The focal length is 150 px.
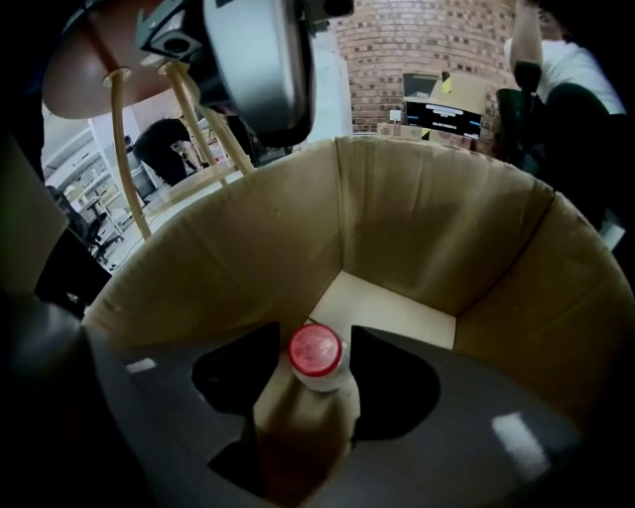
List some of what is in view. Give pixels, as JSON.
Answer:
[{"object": "bottle", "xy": [317, 353]}]

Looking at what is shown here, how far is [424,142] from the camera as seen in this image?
5.86 inches
